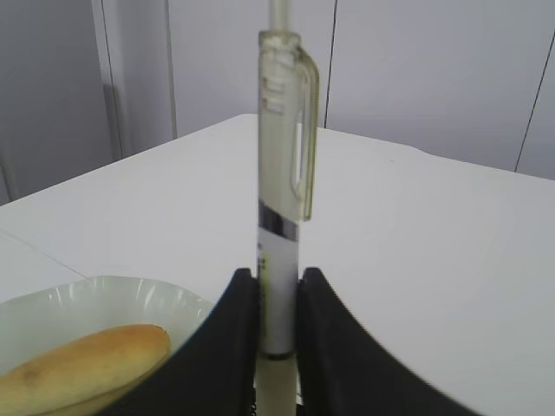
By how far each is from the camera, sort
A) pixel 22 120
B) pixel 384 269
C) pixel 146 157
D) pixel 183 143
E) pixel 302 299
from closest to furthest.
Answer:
pixel 302 299 → pixel 384 269 → pixel 146 157 → pixel 183 143 → pixel 22 120

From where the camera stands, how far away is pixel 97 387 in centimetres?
27.4

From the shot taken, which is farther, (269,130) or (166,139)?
(166,139)

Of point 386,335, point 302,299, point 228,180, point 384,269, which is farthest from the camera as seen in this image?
point 228,180

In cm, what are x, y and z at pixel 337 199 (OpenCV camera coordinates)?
(9.0, 1.3, 65.1)

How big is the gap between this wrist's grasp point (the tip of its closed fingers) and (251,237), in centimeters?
42.4

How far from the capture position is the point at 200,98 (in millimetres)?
1173

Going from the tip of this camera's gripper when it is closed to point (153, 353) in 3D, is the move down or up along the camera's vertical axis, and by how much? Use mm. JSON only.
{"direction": "down", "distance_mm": 89}

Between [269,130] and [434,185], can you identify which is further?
[434,185]

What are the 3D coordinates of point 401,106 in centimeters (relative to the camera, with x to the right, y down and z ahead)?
(26.5, -18.6, 92.8)

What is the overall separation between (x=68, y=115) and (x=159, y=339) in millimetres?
1071

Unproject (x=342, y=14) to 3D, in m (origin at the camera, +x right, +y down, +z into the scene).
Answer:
(0.134, -0.379, 0.913)

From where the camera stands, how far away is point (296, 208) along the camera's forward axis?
11.3 cm

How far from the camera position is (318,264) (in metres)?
0.50

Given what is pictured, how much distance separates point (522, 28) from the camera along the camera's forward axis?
2.527 ft

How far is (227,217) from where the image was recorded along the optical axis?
59.0 cm

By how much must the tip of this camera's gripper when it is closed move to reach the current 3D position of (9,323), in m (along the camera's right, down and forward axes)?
(-0.208, 0.077, 0.212)

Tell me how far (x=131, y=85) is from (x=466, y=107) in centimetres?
100.4

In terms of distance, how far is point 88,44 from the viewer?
1.24m

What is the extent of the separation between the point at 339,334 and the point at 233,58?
1.06 m

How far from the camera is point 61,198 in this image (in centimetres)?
63.8

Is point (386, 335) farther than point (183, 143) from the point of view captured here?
No

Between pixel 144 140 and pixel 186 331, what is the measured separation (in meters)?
1.18

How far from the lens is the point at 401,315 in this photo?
42.2cm

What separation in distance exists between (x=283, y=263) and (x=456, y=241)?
0.50 m

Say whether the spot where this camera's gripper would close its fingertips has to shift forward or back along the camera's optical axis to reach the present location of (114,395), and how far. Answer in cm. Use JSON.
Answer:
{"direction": "forward", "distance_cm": 15.9}

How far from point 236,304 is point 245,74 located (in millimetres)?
1033
